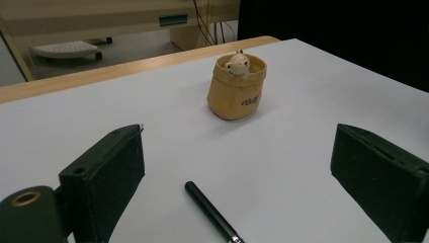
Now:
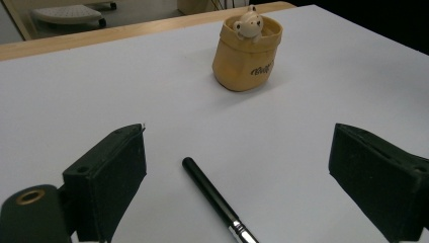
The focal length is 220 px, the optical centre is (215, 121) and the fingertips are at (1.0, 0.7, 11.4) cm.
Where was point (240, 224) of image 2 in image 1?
[238, 239]
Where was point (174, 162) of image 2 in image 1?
[177, 186]
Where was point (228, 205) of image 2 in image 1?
[227, 222]
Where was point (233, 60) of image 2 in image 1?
[225, 93]
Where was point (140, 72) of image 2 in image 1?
[142, 106]
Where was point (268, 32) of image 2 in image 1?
[255, 68]
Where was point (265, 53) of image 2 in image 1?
[253, 86]
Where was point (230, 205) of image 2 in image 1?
[228, 222]
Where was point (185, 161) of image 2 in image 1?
[187, 185]
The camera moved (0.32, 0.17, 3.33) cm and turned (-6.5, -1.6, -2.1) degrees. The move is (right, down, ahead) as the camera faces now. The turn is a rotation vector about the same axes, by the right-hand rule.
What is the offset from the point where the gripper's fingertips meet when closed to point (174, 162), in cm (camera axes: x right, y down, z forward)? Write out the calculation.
Match in image 1: (177, 186)
Lens distortion: small
Without the rotation = (177, 186) rotated by (6.5, 1.6, 2.1) degrees = (182, 158)
Disparity in x = 182 − 174 = 8 px, too small to triangulate
Depth by eye ≈ 21.7 cm
Right of the camera = (x − centre x) × depth ÷ focal length = (174 − 215) × 21.7 ÷ 220 = -4.0 cm
Down from the camera = (y − centre y) × depth ÷ focal length = (162 − 121) × 21.7 ÷ 220 = 4.0 cm
Offset = (right, down, depth) − fingertips = (-4.0, 4.0, 21.7) − (1.0, 0.7, 11.4) = (-5.0, 3.3, 10.3) cm
Is that point where the fingertips would close? no
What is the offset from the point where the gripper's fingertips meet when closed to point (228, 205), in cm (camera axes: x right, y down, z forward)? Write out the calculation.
Match in image 1: (227, 222)
Lens distortion: small
Without the rotation = (227, 222) rotated by (6.5, 1.6, 2.1) degrees = (229, 194)
Disparity in y = 194 − 205 = -11 px
Pixels from centre = 194 − 121 = 73 px
Depth = (focal length × move down − pixels from centre × move ahead) ÷ disparity = (220 × 0.17 − 73 × 3.33) ÷ (-11) = (37.4 − 243.09) ÷ (-11) = -205.69 ÷ (-11) = 18.7 cm
Right of the camera = (x − centre x) × depth ÷ focal length = (228 − 215) × 18.7 ÷ 220 = 1.1 cm
Down from the camera = (y − centre y) × depth ÷ focal length = (205 − 121) × 18.7 ÷ 220 = 7.1 cm
Offset = (right, down, depth) − fingertips = (1.1, 7.1, 18.7) − (1.0, 0.7, 11.4) = (0.1, 6.4, 7.3) cm
Is that point where the fingertips would close? no
